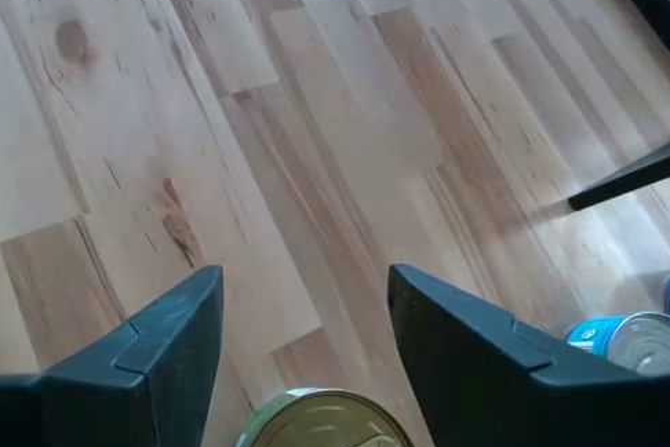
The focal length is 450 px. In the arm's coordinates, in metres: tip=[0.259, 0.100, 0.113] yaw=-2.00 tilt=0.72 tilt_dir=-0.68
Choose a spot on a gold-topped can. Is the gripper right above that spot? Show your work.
Gold-topped can: at (331, 425)
Going straight down, the gripper lands at: (239, 323)
Offset right in the image ≈ 0.037 m
Offset up in the image ≈ -0.044 m
Image right, in the arm's axes = (cos(yaw), sin(yaw)) = (cos(-2.00), sin(-2.00)) = (-0.416, -0.909)
Image up, in the arm's axes = (-sin(yaw), cos(yaw)) = (0.909, -0.416)
Move = offset right × image right + offset up × image up = 0.037 × (-0.416, -0.909) + (-0.044) × (0.909, -0.416) = (-0.055, -0.015) m
Target = tip + move = (0.259, 0.100) + (-0.055, -0.015) = (0.204, 0.085) m
Length of the move = √((-0.055)² + (-0.015)²) = 0.057 m
Lined up (within 0.02 m)? 0.057 ≥ 0.02, so no
